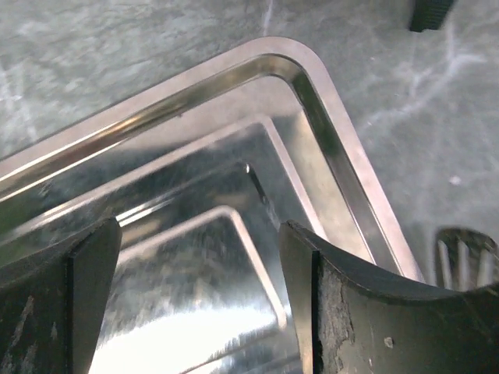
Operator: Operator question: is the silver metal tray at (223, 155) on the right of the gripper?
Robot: yes
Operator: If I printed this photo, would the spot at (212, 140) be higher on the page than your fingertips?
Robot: yes
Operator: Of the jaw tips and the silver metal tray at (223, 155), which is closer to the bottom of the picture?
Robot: the jaw tips
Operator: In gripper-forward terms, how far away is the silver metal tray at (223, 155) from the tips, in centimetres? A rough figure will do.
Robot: 7 cm
